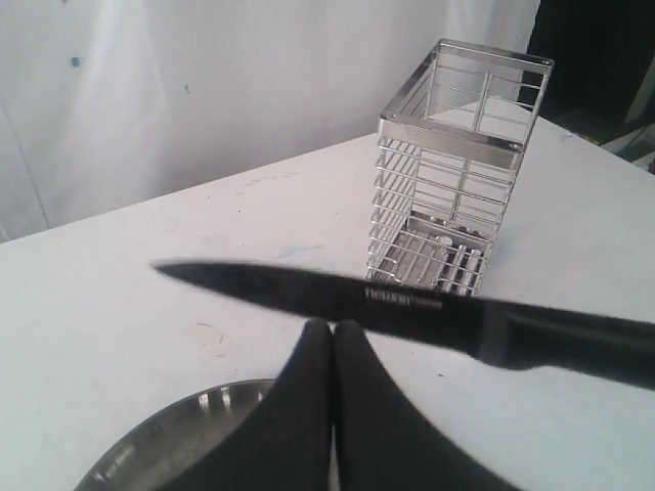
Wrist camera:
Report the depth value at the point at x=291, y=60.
27.5 inches or so.
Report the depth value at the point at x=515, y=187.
28.2 inches or so.
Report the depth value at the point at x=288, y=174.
28.2 inches or so.
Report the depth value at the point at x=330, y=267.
22.0 inches or so.
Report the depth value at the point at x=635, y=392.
17.4 inches or so.
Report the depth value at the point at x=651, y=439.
15.9 inches or so.
